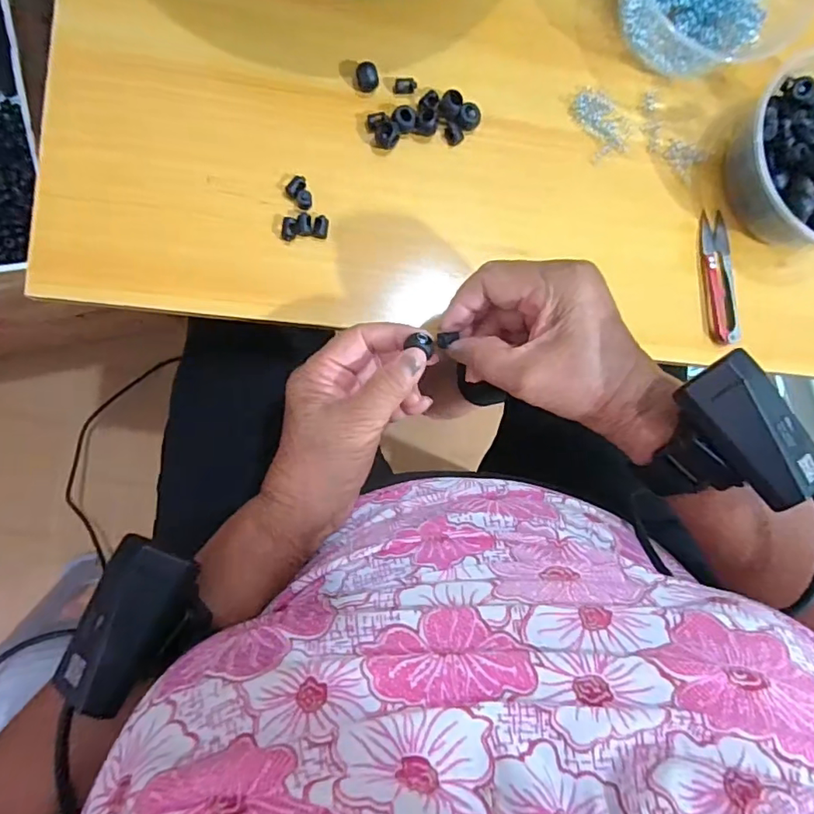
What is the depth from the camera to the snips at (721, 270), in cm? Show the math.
Opposite edges: (708, 216), (723, 346)
Actual size across the line of sight ≈ 10.0 cm
Apparent size = √((723 - 708)² + (346 - 216)²) = 131 px
Focal length ≈ 530 px
Depth = focal length · actual size / apparent size = 530 · 10.0 / 131 = 40.5 cm
